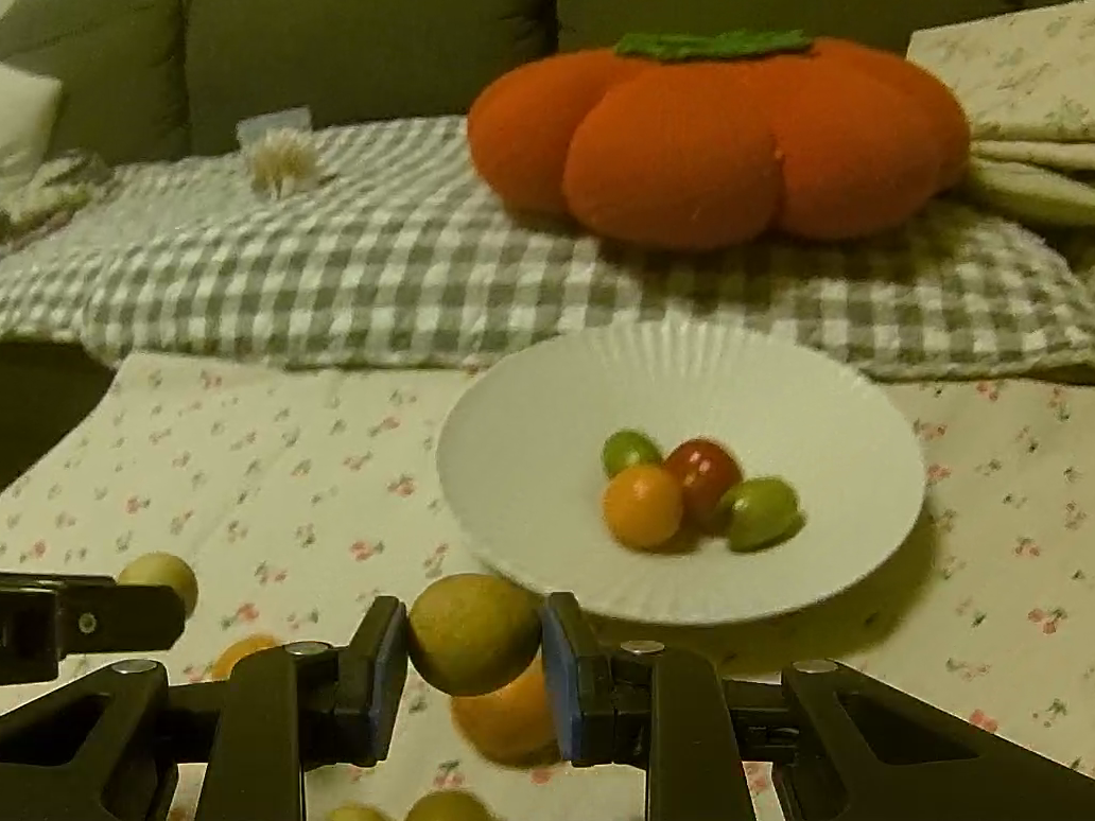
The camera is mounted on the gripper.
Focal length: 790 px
**Question:** Find which of the orange at <644, 505> and the darker greenish-brown fruit at <474, 635> lies farther from the camera.
**Answer:** The orange

**Question:** how far away is the red fruit at <702, 473> from the camera in this shot
[millimetres]
**Answer:** Around 314 millimetres

**Question:** Not the length, the width: how wide is the orange at <644, 505>? [millimetres]
**Answer:** Around 34 millimetres

**Question:** From the darker greenish-brown fruit at <474, 635>, how far is the red fruit at <702, 473>? [millimetres]
**Answer:** Around 211 millimetres

